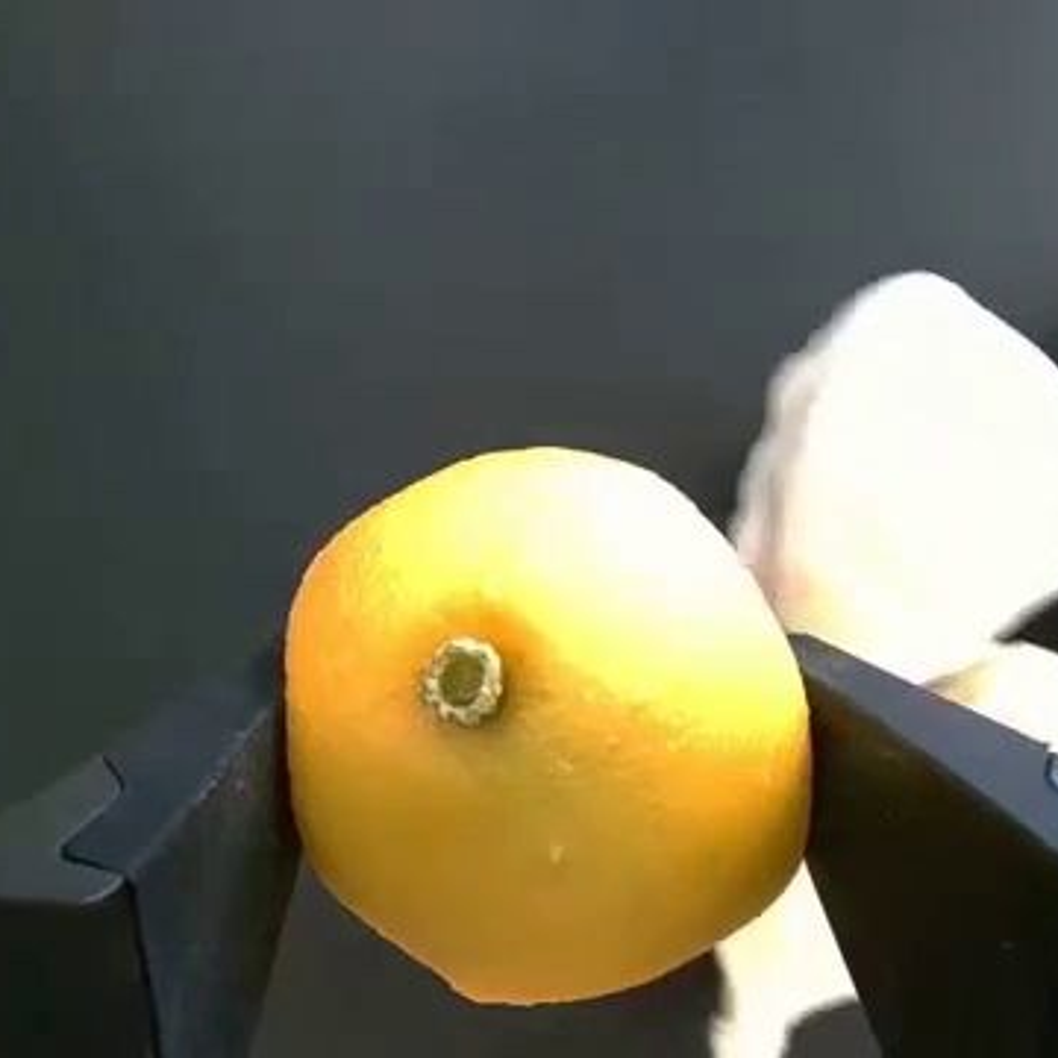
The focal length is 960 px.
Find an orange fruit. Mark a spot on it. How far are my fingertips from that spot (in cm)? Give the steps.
Where the fingertips would meet: at (569, 695), depth: about 10.9 cm
Orange fruit: at (548, 692), depth: about 7.9 cm
Ahead = object depth - fingertip depth = 7.9 - 10.9 = -3.0 cm
Right of the fingertips: about -0.5 cm
Down from the fingertips: about -0.5 cm
Total distance = sqrt(ahead^2 + right^2 + down^2) = sqrt((-3.0)^2 + (-0.5)^2 + (-0.5)^2) = 3.1 cm
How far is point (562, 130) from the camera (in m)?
0.221
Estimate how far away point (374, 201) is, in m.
0.218
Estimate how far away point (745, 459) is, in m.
0.190
